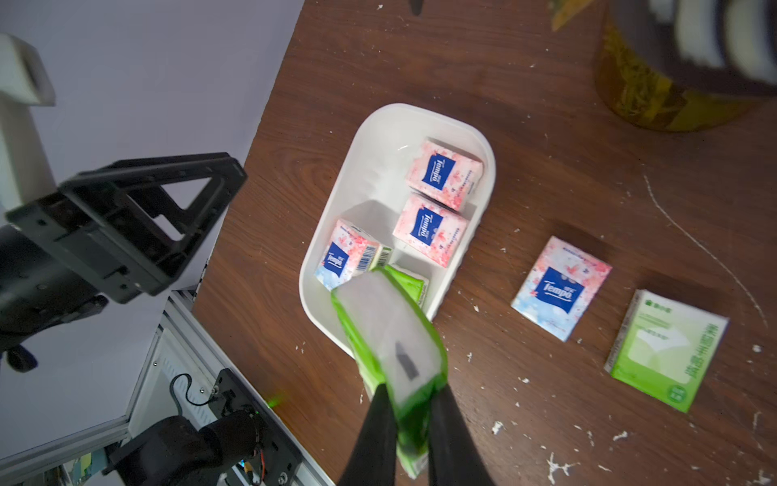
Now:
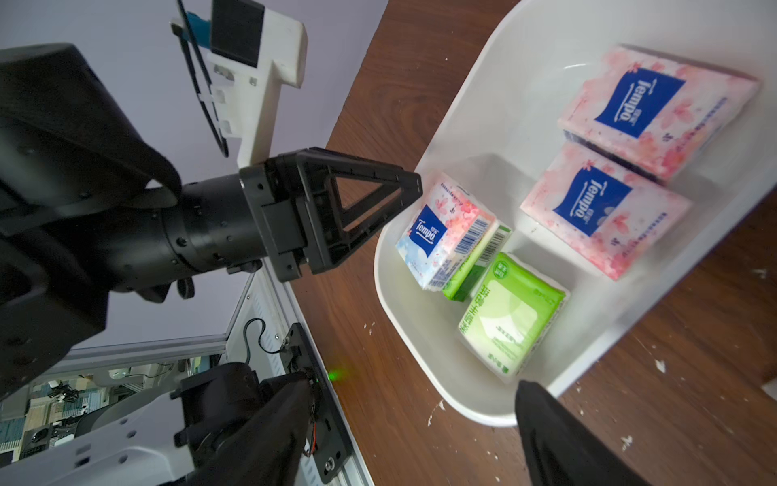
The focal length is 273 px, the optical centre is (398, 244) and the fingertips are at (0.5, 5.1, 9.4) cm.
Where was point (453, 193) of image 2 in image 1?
[349, 232]
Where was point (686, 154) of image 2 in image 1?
[461, 197]
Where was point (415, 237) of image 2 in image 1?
[328, 265]
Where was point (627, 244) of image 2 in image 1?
[446, 247]
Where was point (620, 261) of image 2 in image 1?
[445, 256]
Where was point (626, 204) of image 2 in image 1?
[442, 225]
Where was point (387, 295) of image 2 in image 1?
[315, 312]
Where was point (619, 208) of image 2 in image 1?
[439, 228]
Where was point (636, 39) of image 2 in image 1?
[433, 137]
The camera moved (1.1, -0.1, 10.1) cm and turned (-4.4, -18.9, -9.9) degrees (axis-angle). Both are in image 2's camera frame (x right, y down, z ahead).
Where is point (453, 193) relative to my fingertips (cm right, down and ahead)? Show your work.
In image 1: (349, 232)
Lens distortion: small, but non-square pixels can throw off triangulation
Depth by eye: about 20.8 cm
Right of the camera: about 4.2 cm
Down from the camera: about -3.6 cm
From the fingertips = (right, down, depth) - fingertips = (4.2, -3.6, 20.8) - (0.5, 5.1, 9.4) = (3.7, -8.7, 11.4) cm
Between the fingers? no
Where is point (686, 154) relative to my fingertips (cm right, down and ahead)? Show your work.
In image 1: (461, 197)
Lens distortion: small
Without the rotation = (461, 197) rotated by (4.4, 18.9, 9.9) degrees = (581, 188)
Disparity in x = 581 - 686 = -105 px
Pixels from centre = 581 - 398 = 183 px
Depth = (focal length * move right - pixels from centre * move ahead) / disparity = (273 * 1.1 - 183 * 10.1) / (-105) = (300.3 - 1848.3) / (-105) = -1548 / (-105) = 14.7 cm
Right of the camera: about 15.6 cm
Down from the camera: about -4.6 cm
From the fingertips = (right, down, depth) - fingertips = (15.6, -4.6, 14.7) - (0.5, 5.1, 9.4) = (15.1, -9.7, 5.3) cm
Between the fingers? no
